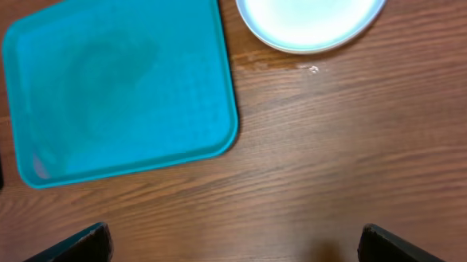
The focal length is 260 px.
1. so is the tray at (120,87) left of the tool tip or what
yes
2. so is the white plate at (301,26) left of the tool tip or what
no
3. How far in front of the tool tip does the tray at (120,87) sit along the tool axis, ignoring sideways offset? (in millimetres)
Something like 335 millimetres.
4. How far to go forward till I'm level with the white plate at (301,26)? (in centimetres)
About 29.3 centimetres along the axis.
